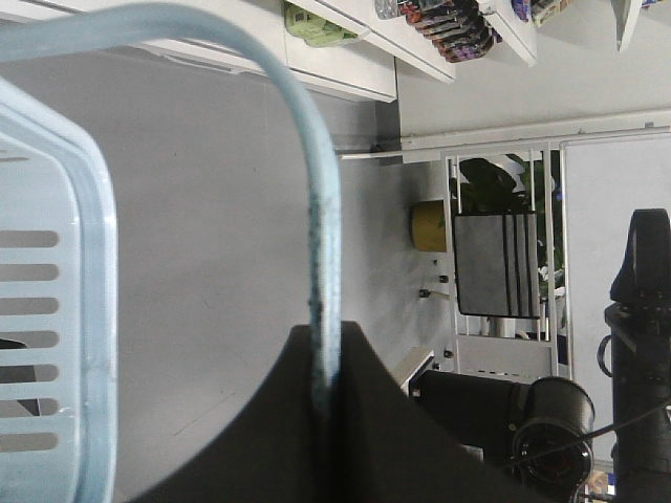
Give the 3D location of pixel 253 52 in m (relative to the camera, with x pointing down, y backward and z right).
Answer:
(-0.040, -0.117, -0.016)

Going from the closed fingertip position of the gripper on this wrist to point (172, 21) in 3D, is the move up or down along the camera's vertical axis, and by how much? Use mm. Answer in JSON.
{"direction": "up", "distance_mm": 94}

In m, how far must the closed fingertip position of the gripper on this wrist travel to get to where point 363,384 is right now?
0.033

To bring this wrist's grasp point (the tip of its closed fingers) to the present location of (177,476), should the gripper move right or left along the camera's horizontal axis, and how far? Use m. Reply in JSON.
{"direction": "left", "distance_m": 0.018}

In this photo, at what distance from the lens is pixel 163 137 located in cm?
125.8

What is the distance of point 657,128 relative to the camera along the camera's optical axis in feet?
5.704

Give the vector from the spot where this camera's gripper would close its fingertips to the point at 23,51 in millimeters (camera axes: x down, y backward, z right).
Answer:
(-98, -78, -114)

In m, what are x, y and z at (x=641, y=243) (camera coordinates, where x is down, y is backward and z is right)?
(0.010, -0.396, 0.240)

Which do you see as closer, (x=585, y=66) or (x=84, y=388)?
(x=84, y=388)

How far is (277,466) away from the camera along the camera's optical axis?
6.5 centimetres

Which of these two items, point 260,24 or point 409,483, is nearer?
point 409,483

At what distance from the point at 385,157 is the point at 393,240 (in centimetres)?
40.3

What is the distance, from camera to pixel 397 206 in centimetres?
258.5

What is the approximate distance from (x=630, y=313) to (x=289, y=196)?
140.3cm

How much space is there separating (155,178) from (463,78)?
1.609 m

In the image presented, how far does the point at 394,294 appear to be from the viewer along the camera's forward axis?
8.240ft

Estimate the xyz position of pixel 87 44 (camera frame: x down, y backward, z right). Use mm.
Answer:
(-64, -181, -81)

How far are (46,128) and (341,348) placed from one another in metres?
0.182

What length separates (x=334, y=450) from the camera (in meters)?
0.088

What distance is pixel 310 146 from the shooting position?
3.85 inches

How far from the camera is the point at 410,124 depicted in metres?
2.497

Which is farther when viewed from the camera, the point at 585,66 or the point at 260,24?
the point at 585,66

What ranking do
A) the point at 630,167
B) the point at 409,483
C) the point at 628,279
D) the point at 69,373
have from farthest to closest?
1. the point at 630,167
2. the point at 628,279
3. the point at 69,373
4. the point at 409,483

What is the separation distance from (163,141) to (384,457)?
4.186 ft

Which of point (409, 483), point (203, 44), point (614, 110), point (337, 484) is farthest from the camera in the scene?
point (614, 110)

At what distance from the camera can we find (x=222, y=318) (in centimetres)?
142.8

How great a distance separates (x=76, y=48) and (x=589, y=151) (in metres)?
1.940
